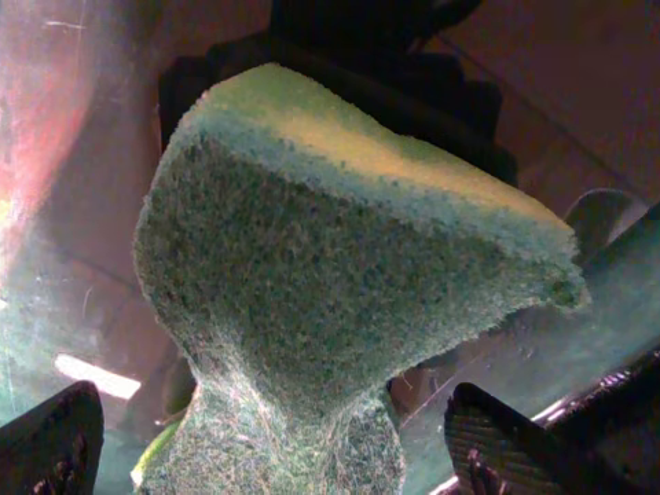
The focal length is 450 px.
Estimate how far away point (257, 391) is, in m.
0.085
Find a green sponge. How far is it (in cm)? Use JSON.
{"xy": [340, 252], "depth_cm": 6.5}
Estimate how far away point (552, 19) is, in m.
0.069
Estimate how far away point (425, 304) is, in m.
0.068
